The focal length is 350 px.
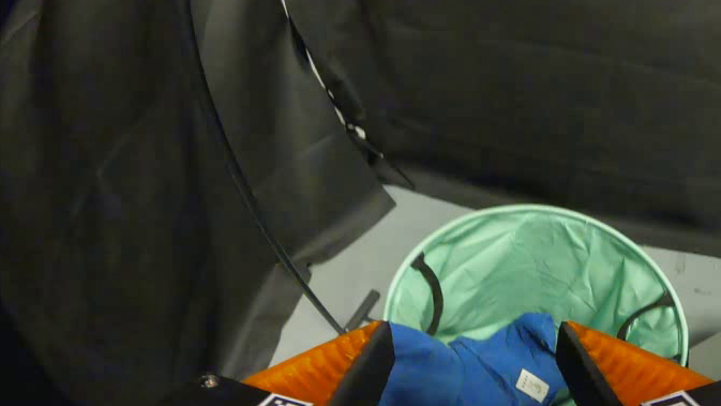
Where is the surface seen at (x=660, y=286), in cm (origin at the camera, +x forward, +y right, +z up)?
(30.9, 37.6, -14.1)

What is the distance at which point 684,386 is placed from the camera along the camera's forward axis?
0.059 meters

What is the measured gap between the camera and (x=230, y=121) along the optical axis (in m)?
0.782

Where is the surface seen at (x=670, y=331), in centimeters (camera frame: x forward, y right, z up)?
(27.3, 36.6, -20.7)

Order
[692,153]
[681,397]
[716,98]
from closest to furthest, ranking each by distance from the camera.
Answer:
[681,397], [716,98], [692,153]

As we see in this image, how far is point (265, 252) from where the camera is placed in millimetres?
948

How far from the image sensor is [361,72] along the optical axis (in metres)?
0.874

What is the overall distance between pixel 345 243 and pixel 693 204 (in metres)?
1.110

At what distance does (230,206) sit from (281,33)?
1.644 feet

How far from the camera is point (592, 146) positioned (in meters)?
0.699

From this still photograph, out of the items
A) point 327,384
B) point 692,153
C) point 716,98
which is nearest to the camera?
point 327,384

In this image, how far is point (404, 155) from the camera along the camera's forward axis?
3.506 feet

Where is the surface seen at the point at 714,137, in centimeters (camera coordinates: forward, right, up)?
(46.7, 81.1, 16.6)

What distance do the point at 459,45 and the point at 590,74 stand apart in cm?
30.9

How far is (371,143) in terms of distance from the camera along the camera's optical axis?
1.080 metres

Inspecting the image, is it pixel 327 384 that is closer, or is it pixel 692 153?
pixel 327 384

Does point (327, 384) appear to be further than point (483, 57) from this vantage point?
No

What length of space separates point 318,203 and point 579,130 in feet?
2.523

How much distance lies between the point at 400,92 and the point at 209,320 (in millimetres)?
858

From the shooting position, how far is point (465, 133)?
2.865 feet

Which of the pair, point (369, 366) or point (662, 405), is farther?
point (369, 366)

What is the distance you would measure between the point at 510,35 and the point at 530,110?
8.75 inches

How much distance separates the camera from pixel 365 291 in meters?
0.992
